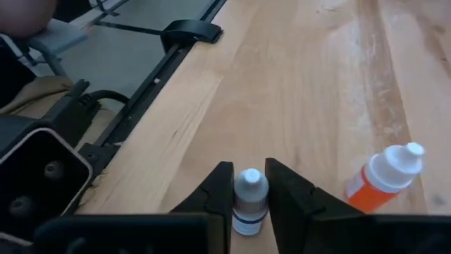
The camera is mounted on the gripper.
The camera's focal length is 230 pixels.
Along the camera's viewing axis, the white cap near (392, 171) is 10 centimeters out.
